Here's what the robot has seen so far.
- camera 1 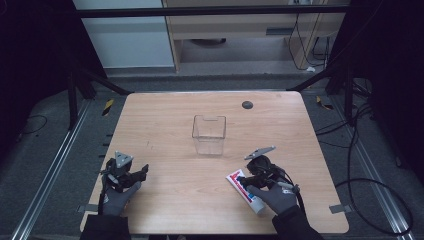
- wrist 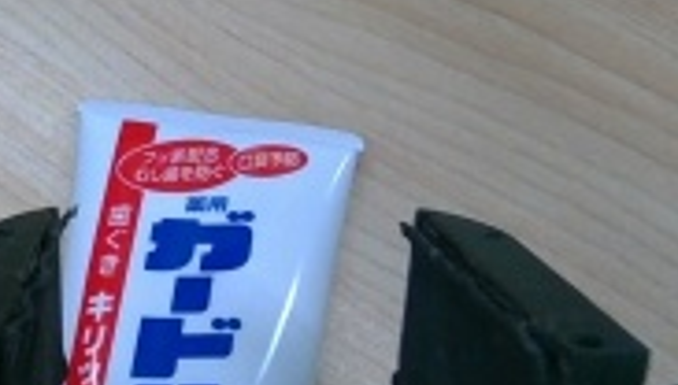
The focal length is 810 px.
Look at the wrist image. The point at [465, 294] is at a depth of 9.0 centimeters.
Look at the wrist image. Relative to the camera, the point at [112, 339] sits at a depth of 14.2 centimeters.
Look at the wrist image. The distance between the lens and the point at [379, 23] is 19.5 centimeters.
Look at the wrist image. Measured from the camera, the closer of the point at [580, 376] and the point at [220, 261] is the point at [580, 376].
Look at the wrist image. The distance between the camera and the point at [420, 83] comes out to 19.2 centimeters.
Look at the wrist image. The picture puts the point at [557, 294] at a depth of 8.5 centimeters.
